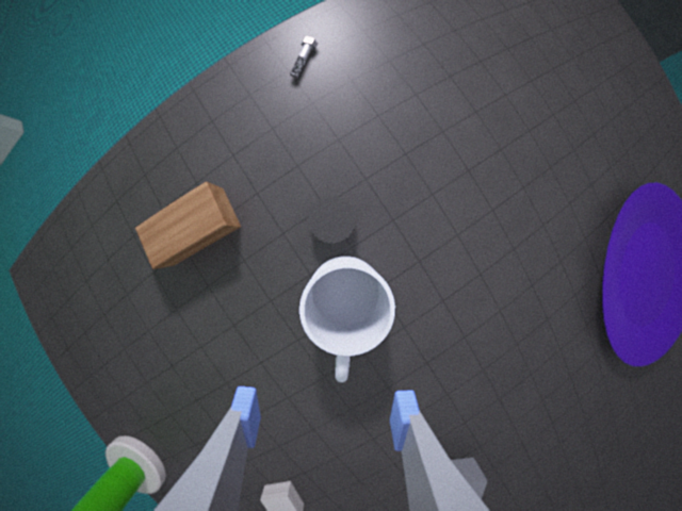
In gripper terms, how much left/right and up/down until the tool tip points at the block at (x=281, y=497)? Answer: 2.4 in to the left, 11.3 in down.
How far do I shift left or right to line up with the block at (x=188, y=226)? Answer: 5.0 in to the left.
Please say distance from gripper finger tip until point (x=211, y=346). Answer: 10.3 in.
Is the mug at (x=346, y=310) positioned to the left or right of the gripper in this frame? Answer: Right.
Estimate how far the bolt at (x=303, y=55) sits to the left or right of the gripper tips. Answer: 1.1 in to the left.
